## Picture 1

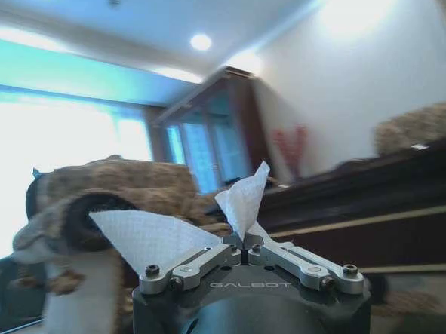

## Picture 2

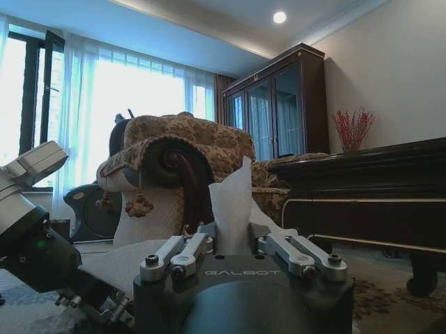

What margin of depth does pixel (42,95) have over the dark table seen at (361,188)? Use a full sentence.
With the dark table seen at (361,188) set to zero depth, pixel (42,95) sits at 2.57 m.
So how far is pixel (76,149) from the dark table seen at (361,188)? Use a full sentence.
Between pixel (76,149) and the dark table seen at (361,188), the distance is 3.36 m.
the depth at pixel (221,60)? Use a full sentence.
Relative to the camera, pixel (221,60) sits at a depth of 3.94 m.
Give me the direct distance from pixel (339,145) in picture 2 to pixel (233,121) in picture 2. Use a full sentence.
Going straight from pixel (339,145) in picture 2 to pixel (233,121) in picture 2 covers 1.66 m.
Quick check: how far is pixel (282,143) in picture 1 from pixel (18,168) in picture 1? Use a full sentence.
In the real scene, pixel (282,143) in picture 1 and pixel (18,168) in picture 1 are separated by 2.83 m, point to point.
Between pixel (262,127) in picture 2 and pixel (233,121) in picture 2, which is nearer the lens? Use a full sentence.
Between pixel (233,121) in picture 2 and pixel (262,127) in picture 2, the one closer to the camera is pixel (262,127) in picture 2.
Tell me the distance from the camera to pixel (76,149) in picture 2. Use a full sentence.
Pixel (76,149) in picture 2 lies at roughly 3.27 m from the camera.
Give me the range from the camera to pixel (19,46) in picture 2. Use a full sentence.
Pixel (19,46) in picture 2 lies at roughly 3.12 m from the camera.
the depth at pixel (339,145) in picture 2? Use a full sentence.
As far as I can tell, pixel (339,145) in picture 2 is 3.12 m from the camera.
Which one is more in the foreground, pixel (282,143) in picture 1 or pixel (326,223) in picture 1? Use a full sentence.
Of pixel (282,143) in picture 1 and pixel (326,223) in picture 1, the lower depth value goes to pixel (326,223) in picture 1.
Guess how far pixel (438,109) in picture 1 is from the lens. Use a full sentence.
The distance between the camera and pixel (438,109) in picture 1 comes out to 2.04 m.
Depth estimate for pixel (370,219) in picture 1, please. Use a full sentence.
The distance between the camera and pixel (370,219) in picture 1 comes out to 0.55 m.
